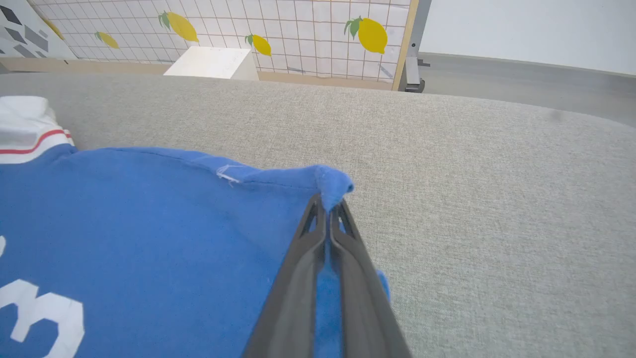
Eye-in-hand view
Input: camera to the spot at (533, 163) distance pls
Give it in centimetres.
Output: Around 21.3 centimetres.
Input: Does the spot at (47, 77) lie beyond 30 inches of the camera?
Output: nope
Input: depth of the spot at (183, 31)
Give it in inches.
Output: Its depth is about 30.2 inches.
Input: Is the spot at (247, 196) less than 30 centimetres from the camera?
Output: yep
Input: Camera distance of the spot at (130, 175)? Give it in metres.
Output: It's roughly 0.202 metres from the lens.
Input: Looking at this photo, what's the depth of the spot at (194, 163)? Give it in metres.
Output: 0.203 metres.
